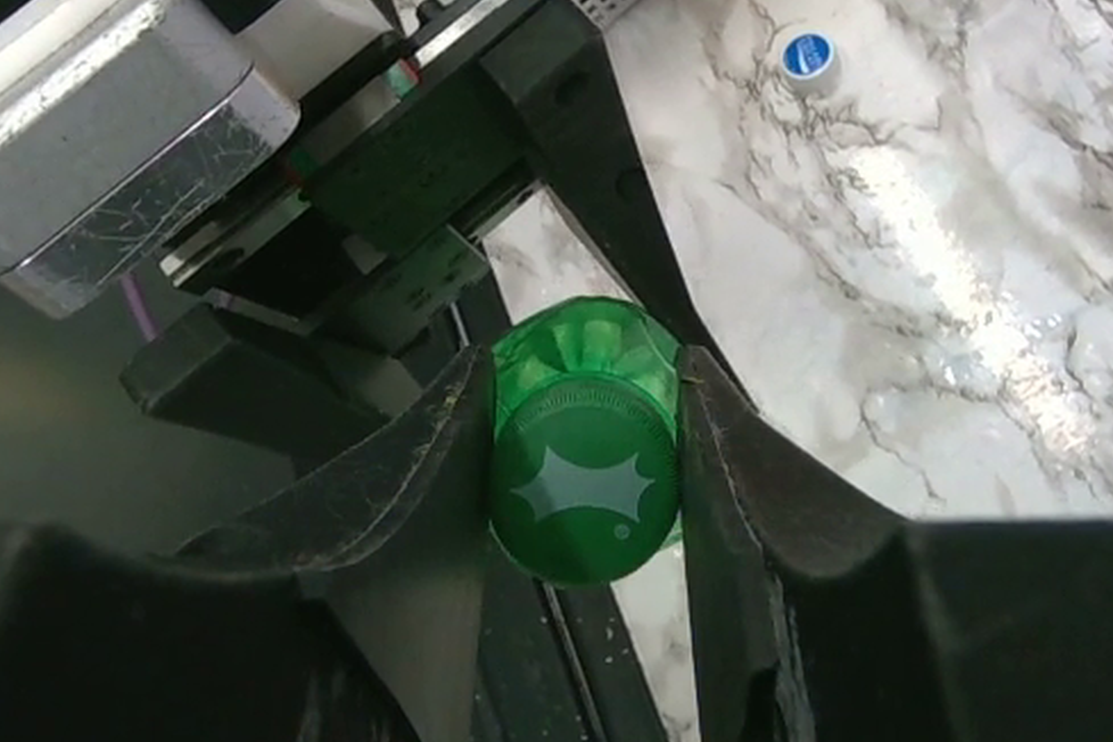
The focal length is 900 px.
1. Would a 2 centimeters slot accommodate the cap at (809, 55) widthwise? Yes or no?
no
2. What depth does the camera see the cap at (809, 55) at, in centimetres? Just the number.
47.1
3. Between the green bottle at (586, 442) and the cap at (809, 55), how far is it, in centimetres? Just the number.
38.1
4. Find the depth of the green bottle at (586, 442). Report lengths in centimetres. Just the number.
12.7
